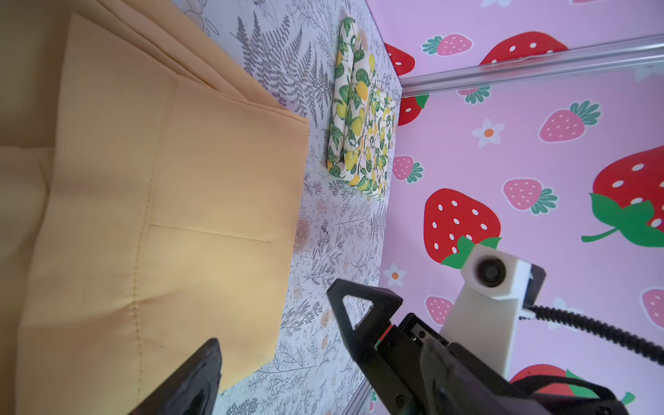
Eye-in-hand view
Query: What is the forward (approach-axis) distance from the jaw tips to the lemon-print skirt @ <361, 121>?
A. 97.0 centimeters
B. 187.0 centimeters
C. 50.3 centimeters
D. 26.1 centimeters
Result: D.
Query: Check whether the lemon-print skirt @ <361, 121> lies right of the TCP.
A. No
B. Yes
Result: B.
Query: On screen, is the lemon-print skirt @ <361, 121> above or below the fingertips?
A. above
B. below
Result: A.
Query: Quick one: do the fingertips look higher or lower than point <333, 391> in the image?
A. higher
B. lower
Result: A.
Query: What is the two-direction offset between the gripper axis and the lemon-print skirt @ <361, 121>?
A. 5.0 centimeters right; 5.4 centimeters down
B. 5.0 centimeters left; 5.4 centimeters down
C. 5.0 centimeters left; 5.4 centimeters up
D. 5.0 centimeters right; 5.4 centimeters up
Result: D.
